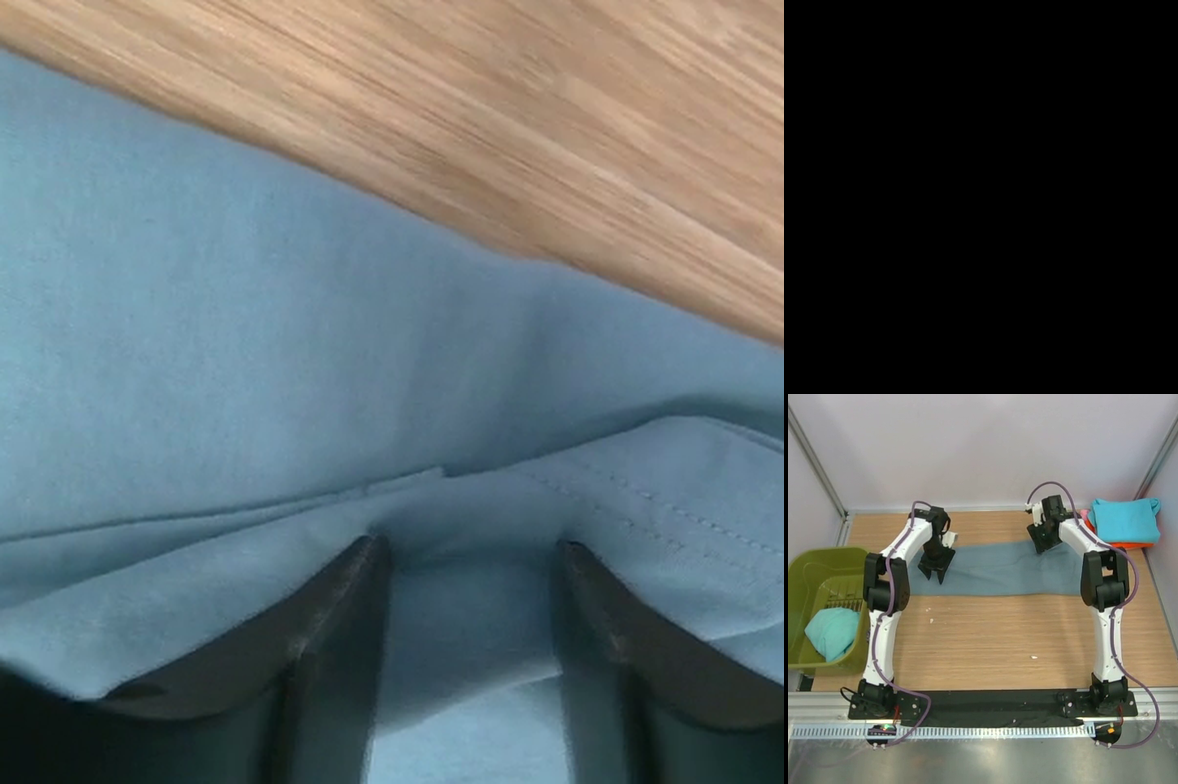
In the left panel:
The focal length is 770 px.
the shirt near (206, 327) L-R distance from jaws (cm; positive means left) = +5
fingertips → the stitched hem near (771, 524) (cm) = 6
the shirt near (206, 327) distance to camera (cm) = 14
